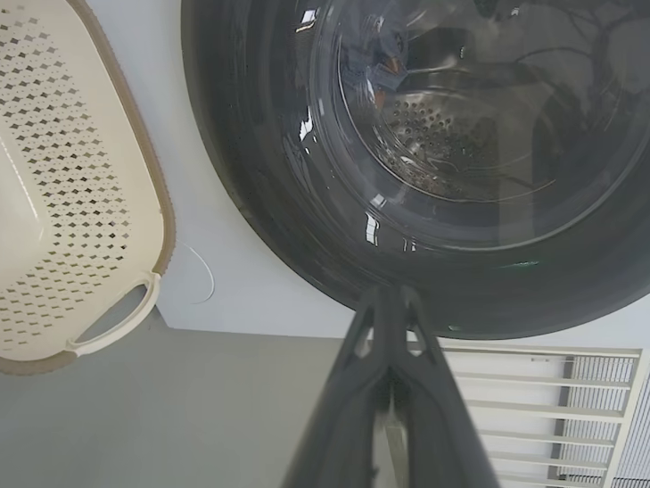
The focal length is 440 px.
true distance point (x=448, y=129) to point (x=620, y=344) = 30 cm
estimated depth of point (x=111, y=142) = 45 cm
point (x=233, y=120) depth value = 38 cm
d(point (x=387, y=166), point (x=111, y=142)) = 26 cm
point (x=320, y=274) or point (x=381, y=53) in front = point (x=381, y=53)
